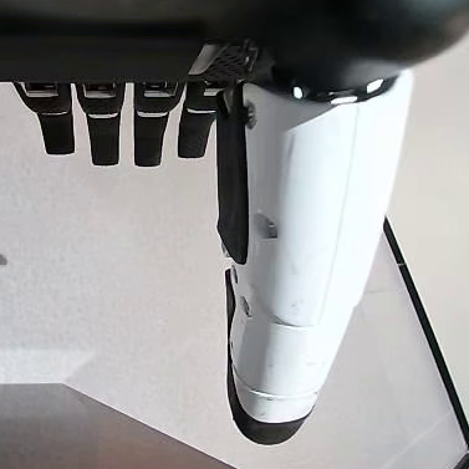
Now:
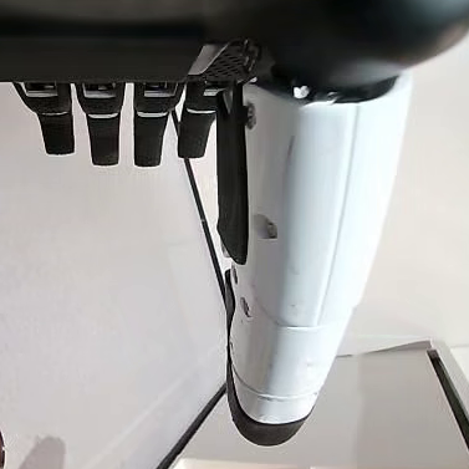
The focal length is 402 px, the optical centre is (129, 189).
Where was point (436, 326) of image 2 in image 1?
out of view
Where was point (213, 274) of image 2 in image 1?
[419, 325]
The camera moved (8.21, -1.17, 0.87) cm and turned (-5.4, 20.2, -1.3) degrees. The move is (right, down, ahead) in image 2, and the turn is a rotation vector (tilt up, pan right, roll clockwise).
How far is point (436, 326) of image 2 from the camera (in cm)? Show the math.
Match in image 1: out of view, so can't triangulate
Depth ≈ 125.8 cm
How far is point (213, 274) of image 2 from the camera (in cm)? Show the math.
Match in image 1: (419, 325)
Lens distortion: small
Without the rotation = (419, 325) rotated by (5.4, -20.2, 1.3) degrees = (235, 270)
Parallax in x = 235 - 213 = 22 px
Pixels from centre = 235 - 129 = 106 px
Depth = (focal length * move right - pixels from centre * move ahead) / parallax = (402 * 8.21 - 106 * 0.87) / 22 = (3300.42 - 92.22) / 22 = 3208.2 / 22 = 145.8 cm
